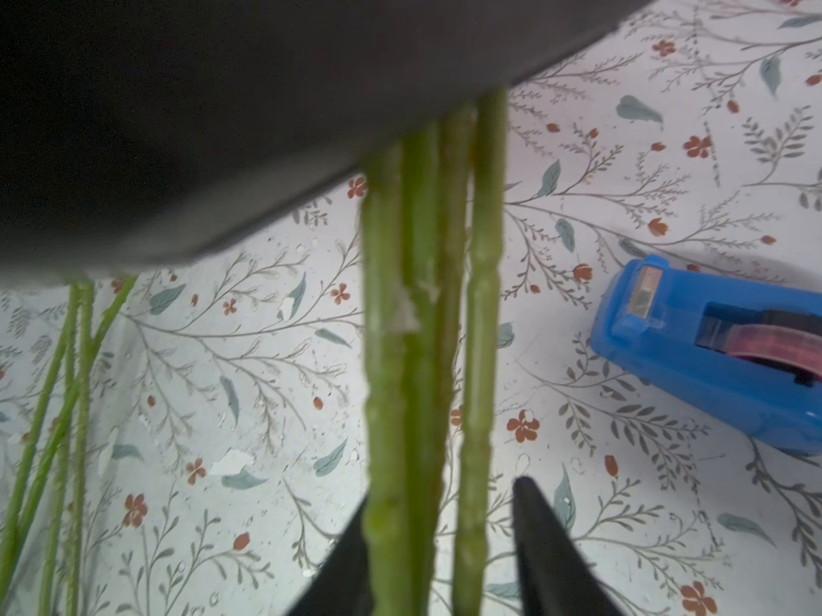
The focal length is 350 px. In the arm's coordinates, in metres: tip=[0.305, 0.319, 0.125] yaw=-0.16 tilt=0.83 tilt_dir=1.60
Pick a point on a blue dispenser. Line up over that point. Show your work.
Blue dispenser: pixel (765, 357)
Going straight down, the gripper lands at: (456, 498)
Error right in the image ≈ 0.117 m
Error up in the image ≈ 0.044 m
Image right, in the arm's axes = (cos(yaw), sin(yaw)) = (cos(-0.16), sin(-0.16)) = (0.987, -0.159)
Image up, in the arm's axes = (-sin(yaw), cos(yaw)) = (0.159, 0.987)
Move = error right · image right + error up · image up = 0.117 · (0.987, -0.159) + 0.044 · (0.159, 0.987) = (0.122, 0.025) m
New position = tip + move = (0.305, 0.319) + (0.122, 0.025) = (0.427, 0.344) m
Length of the move = √(0.122² + 0.025²) = 0.125 m
Lined up before moving (within 0.02 m)? 0.125 ≥ 0.02, so no
